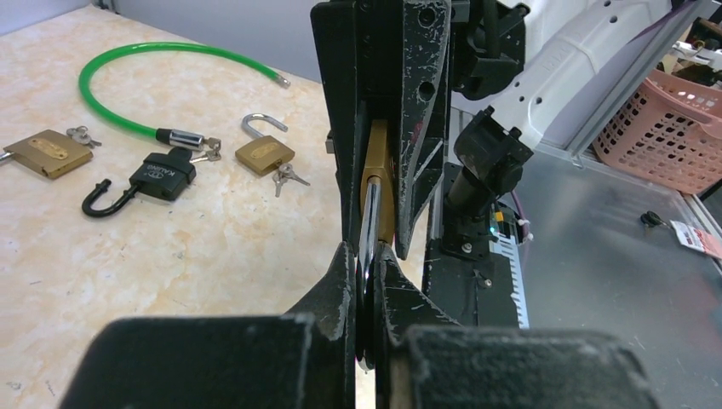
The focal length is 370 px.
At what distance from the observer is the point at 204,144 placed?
1.652 ft

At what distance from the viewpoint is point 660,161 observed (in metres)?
0.737

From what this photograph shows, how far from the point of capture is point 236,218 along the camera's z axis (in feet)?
1.436

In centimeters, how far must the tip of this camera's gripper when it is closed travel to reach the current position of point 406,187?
4.1

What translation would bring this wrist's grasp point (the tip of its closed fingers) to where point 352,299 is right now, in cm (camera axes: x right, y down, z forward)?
(-0.4, 0.4, -6.0)

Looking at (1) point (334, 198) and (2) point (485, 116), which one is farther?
(1) point (334, 198)

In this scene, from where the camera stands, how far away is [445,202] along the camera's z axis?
541 mm

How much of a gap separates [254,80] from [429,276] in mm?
467

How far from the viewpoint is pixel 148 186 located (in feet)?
1.358

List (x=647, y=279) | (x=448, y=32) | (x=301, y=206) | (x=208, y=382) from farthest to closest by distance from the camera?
1. (x=647, y=279)
2. (x=301, y=206)
3. (x=448, y=32)
4. (x=208, y=382)

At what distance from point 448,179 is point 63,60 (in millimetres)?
621

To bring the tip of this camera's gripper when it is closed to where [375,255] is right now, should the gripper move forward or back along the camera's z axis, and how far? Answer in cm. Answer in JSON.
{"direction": "back", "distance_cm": 2.3}

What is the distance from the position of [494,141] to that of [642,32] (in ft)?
0.595

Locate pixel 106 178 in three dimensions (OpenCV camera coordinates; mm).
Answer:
(-297, -30, 415)

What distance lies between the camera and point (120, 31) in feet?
2.166

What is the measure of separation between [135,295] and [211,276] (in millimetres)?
68

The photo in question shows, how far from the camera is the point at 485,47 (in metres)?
0.280

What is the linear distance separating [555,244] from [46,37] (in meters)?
0.871

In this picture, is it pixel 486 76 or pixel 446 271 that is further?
pixel 446 271

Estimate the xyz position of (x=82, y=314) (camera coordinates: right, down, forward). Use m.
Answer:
(-0.251, 0.097, 0.320)

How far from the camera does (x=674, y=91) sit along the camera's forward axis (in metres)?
0.792

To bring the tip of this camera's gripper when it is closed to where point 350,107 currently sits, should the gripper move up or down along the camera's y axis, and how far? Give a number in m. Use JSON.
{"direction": "up", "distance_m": 0.067}

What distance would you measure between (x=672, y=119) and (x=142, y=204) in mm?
872

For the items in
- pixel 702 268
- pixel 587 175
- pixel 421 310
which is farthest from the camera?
pixel 587 175

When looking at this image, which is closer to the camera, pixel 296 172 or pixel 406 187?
pixel 406 187

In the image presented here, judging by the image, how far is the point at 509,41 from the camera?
28.7 centimetres

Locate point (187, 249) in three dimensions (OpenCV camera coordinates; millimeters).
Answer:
(-192, 48, 392)
